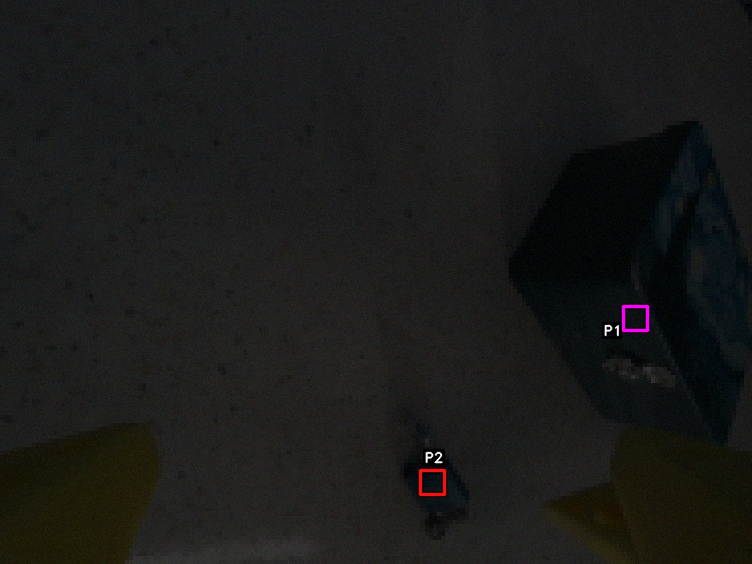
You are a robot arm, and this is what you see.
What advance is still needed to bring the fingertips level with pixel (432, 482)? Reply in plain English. Close to 8.2 centimetres.
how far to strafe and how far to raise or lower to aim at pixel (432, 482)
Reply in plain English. The move is 2.4 centimetres to the right and 11.0 centimetres down.
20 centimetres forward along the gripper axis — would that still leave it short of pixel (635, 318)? no
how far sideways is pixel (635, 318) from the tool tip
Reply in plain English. From here, 13.0 centimetres to the right.
